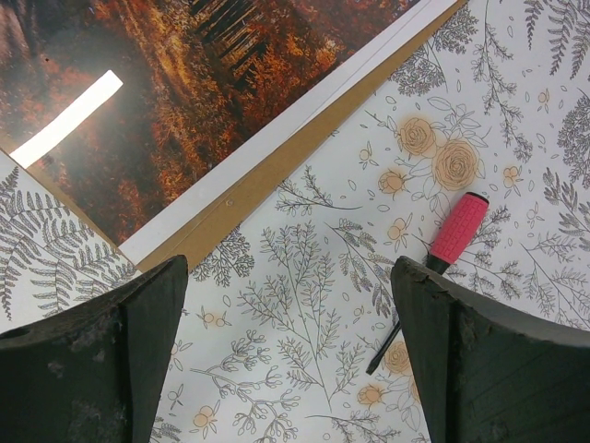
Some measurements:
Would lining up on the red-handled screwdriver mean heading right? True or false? True.
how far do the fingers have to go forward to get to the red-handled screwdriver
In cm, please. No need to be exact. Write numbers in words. Eight centimetres.
